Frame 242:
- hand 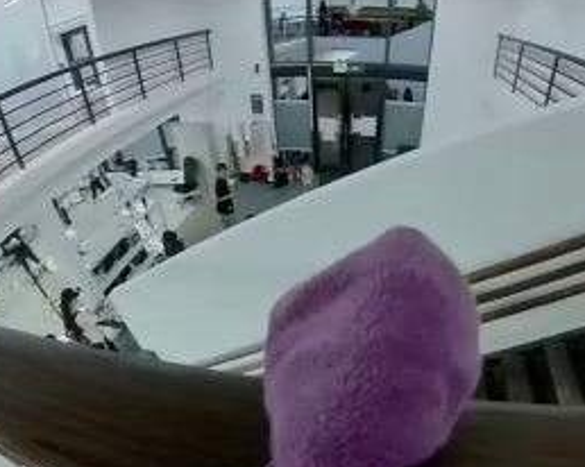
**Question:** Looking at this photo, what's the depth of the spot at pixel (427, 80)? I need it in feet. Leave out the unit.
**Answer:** 21.4

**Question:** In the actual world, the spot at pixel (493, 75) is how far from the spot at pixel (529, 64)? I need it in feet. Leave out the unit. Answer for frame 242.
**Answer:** 6.0

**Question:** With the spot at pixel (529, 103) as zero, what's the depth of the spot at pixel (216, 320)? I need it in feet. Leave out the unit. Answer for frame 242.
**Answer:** -4.8

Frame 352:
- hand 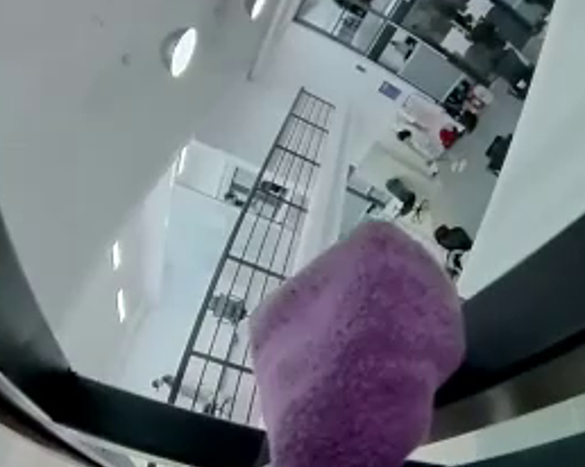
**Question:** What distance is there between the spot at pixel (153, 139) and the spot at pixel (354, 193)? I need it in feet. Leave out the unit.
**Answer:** 19.2

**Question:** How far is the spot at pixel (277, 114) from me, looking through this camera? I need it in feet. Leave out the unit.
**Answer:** 21.5

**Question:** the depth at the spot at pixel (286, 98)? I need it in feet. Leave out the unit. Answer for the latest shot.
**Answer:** 23.0

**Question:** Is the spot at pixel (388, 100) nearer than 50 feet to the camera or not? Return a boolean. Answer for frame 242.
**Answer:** True

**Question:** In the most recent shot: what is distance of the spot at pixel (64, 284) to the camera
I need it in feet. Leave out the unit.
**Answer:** 9.4

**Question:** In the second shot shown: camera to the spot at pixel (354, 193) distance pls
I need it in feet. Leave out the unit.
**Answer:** 29.9

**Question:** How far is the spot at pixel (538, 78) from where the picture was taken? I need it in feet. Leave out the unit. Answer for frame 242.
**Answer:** 12.3

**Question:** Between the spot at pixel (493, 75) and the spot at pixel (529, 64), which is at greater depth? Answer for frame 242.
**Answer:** spot at pixel (493, 75)

